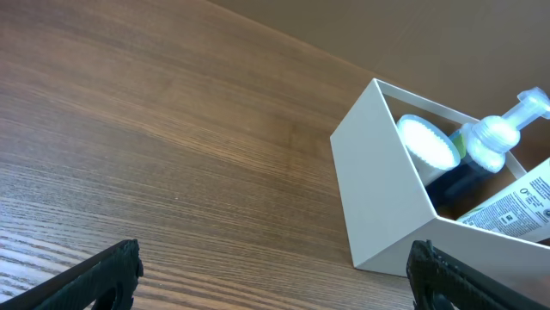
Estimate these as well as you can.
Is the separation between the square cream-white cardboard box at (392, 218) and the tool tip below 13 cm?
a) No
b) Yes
a
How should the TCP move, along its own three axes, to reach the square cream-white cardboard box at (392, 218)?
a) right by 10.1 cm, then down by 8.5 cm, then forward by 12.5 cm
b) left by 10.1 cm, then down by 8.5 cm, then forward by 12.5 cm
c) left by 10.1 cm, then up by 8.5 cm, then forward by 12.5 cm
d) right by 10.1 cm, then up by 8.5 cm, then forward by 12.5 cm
a
